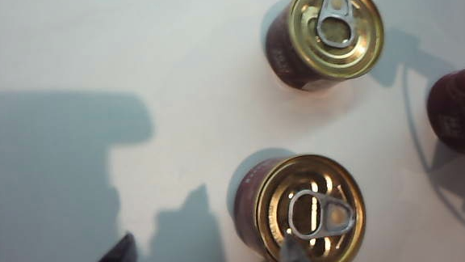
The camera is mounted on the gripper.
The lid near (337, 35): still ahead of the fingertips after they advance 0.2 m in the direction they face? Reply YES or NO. NO
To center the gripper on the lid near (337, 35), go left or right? Right, as far as I can tell.
